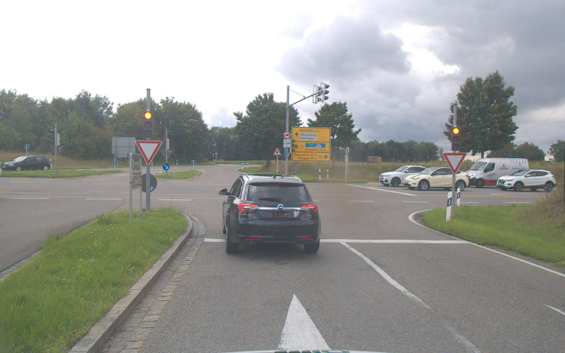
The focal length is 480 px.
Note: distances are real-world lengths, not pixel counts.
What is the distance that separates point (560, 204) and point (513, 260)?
8.24 metres

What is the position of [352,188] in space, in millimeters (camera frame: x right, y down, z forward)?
(4527, 977, 32699)

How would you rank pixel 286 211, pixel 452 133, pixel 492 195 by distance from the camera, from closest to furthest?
pixel 286 211
pixel 492 195
pixel 452 133

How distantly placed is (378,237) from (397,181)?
26.2m

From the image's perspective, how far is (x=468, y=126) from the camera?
51.2 metres

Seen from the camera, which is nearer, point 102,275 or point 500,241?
point 102,275

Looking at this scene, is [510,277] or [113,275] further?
[510,277]

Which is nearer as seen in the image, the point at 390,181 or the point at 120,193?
the point at 120,193

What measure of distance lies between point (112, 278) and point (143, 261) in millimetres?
1031

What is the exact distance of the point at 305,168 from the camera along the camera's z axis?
6141 centimetres

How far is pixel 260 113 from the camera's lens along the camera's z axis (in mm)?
72369

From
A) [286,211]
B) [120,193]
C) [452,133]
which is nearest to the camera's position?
[286,211]

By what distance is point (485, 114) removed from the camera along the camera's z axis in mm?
50493

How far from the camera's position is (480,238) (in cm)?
1134

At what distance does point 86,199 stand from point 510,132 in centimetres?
4572

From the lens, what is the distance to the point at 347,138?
5731 centimetres

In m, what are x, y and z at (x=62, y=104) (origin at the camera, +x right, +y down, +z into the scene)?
(-36.89, -10.79, 77.89)

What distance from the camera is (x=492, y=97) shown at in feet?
169

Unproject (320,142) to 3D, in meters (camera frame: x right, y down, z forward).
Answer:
(2.84, -2.57, 40.72)

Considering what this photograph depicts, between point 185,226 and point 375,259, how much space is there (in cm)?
516

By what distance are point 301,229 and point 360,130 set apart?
51.5 m

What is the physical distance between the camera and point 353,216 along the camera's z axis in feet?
55.2

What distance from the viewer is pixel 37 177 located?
34.5 meters
